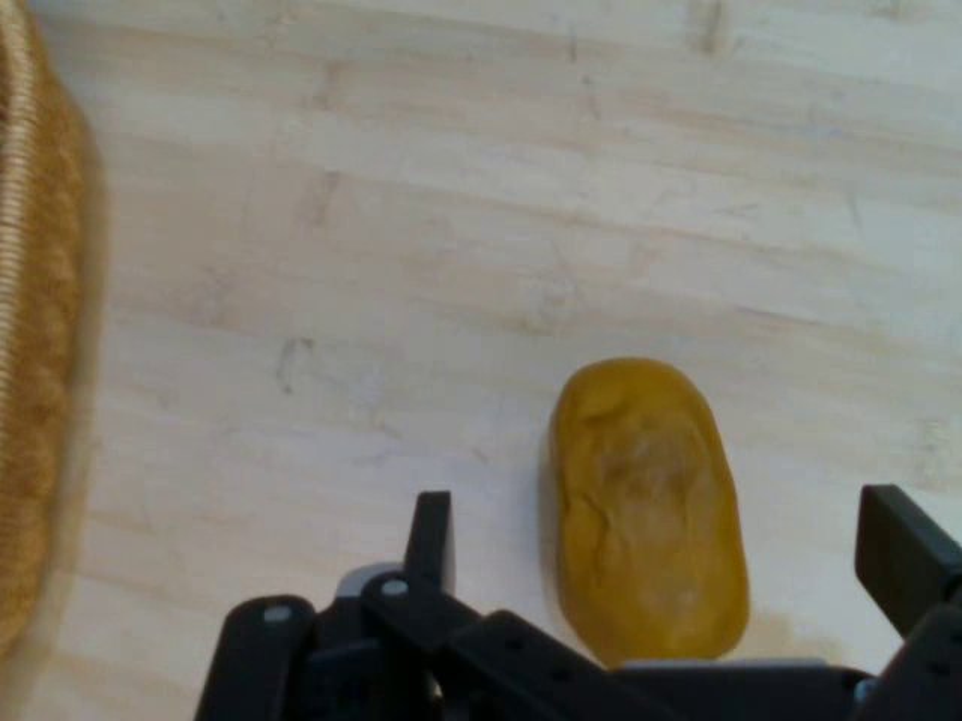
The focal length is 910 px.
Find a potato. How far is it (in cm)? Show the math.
Pixel: (647, 512)
Endpoints: (557, 516), (736, 502)
Size in pixels = √((736 − 557)² + (516 − 502)²) = 180 px
True size ≈ 4.9 cm
Depth = focal length × true size ÷ size in pixels = 910 × 4.9 ÷ 180 = 24.8 cm
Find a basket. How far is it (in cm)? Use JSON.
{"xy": [33, 346], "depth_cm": 31.0}
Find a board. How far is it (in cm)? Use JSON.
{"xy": [453, 226], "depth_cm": 34.4}
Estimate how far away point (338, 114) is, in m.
0.364
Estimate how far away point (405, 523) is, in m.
0.316
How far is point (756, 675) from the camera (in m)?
0.108
